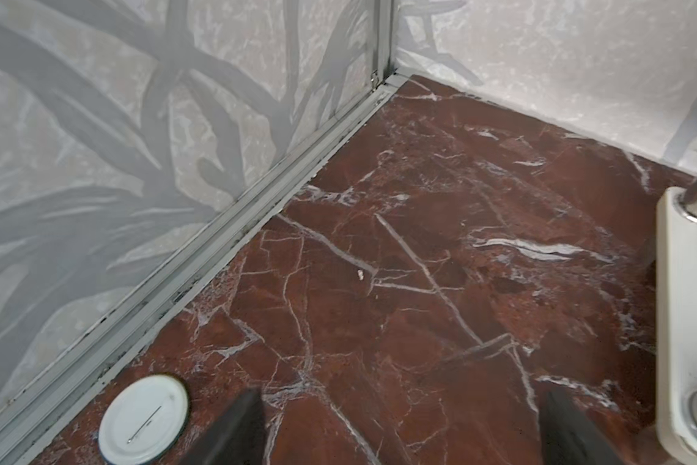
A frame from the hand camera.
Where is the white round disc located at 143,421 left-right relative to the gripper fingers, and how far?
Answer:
left 15.7 centimetres
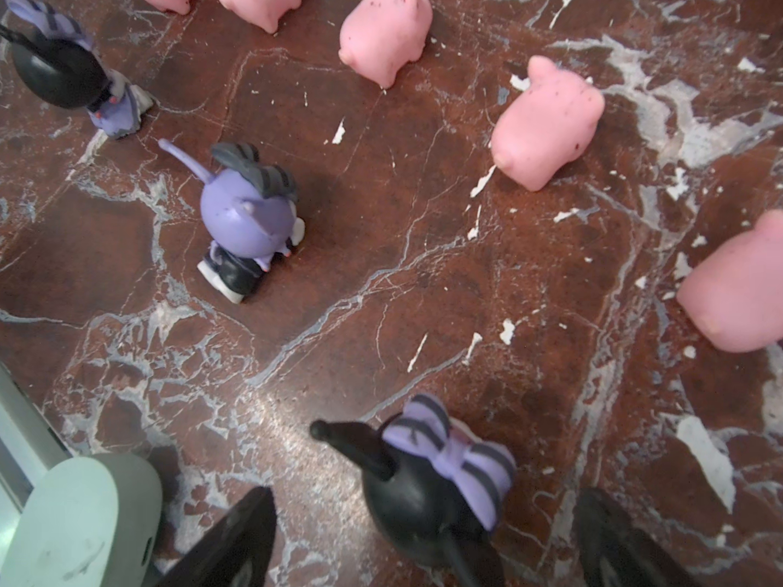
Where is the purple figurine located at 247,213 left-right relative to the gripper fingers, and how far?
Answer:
left 6.0 centimetres
